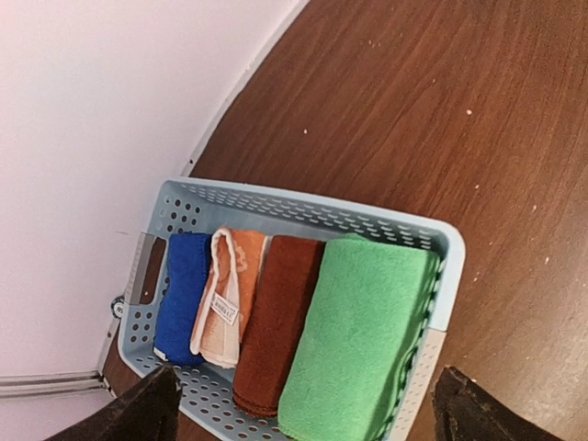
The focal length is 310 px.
### Robot self-check: advance 12 cm in gripper direction; still short of the rust towel at (292, 261)? True or false?
true

### Robot self-check: advance 18 cm in gripper direction; still short of the green towel at (366, 316)? True or false?
false

### In this wrist-cam shot, is the green towel at (366, 316) right of the fingers? True or false?
true

